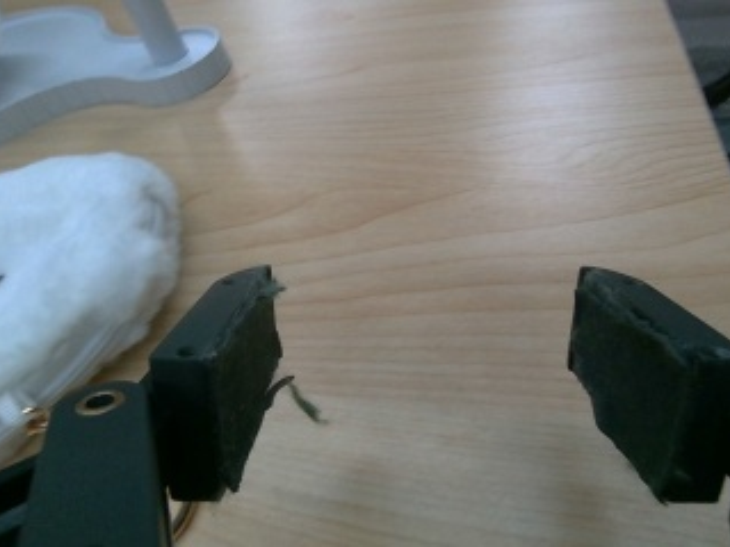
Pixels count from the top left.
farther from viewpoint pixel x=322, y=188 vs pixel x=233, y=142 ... pixel x=233, y=142
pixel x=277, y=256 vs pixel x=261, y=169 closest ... pixel x=277, y=256
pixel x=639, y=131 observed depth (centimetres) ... 18.5
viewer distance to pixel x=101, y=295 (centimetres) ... 14.5
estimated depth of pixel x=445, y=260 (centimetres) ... 16.2
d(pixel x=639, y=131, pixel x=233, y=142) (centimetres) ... 17.3
